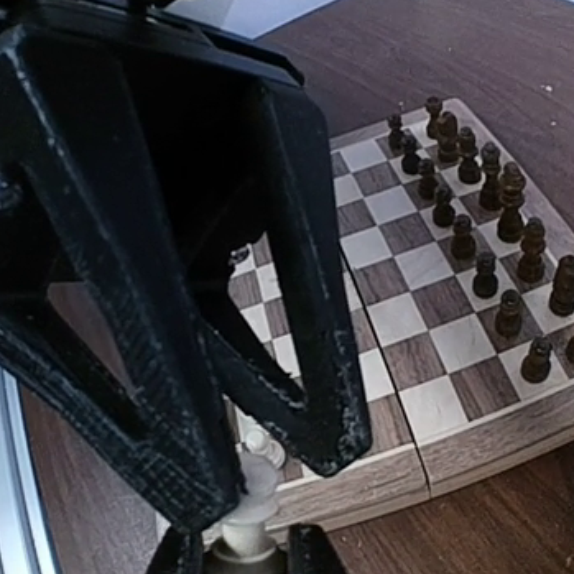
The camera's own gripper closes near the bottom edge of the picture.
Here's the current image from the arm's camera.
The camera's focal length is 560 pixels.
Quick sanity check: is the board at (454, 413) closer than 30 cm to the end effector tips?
yes
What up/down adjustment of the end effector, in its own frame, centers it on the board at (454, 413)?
down by 9.2 cm
